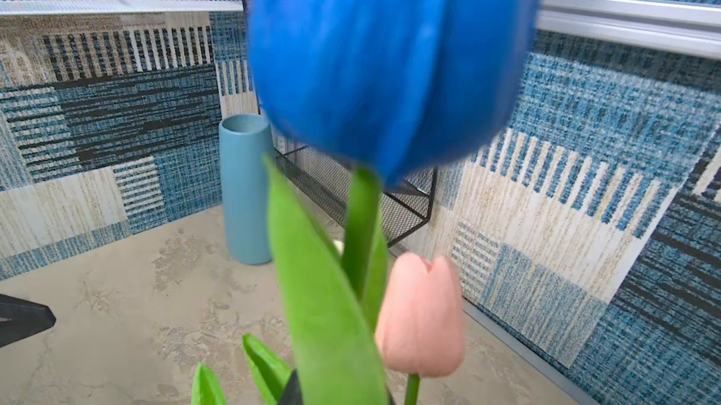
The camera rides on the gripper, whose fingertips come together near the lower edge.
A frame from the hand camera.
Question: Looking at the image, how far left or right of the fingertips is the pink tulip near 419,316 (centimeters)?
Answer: Right: 3.1 cm.

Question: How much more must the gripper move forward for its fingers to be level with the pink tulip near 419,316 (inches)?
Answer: 1.2 in.

